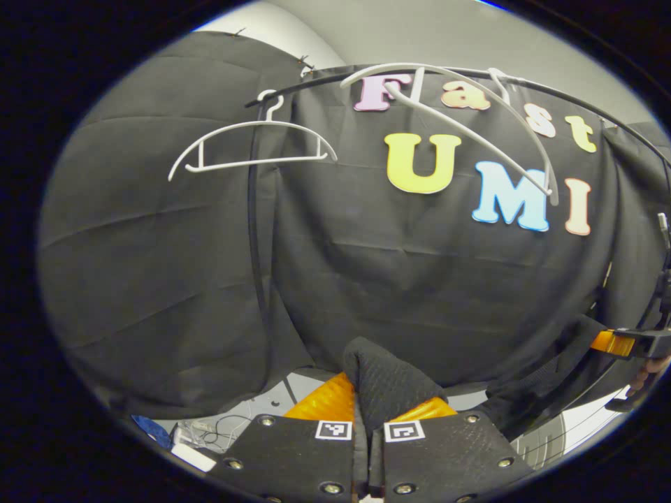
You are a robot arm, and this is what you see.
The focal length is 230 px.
How far into the scene is the spot at pixel (311, 290), counting from the camera?
A: 94 cm B: 155 cm

A

Where along the depth axis is the spot at pixel (534, 318), counting from the camera?
A: 95 cm B: 55 cm

B

What's the distance from my viewpoint to the spot at pixel (307, 410)?
A: 7 cm B: 4 cm

A

What distance separates the spot at pixel (311, 290) from the spot at pixel (534, 318)?
A: 93 cm B: 191 cm

A

The spot at pixel (419, 232) — depth?
A: 512 cm B: 266 cm C: 72 cm D: 138 cm

C

